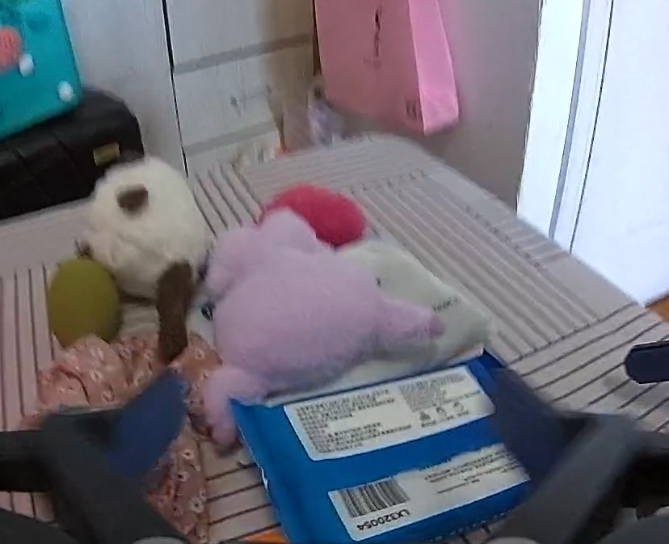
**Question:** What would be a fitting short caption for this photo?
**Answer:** Soft toys on a striped bedspread

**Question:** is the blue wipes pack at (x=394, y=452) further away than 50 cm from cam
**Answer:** no

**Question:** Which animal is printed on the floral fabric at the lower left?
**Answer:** No animal is visible on that fabric; it has a pattern of small flowers.

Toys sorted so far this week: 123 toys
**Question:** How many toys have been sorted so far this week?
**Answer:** 123 toys

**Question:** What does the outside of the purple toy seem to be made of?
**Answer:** Soft, fuzzy plush fabric

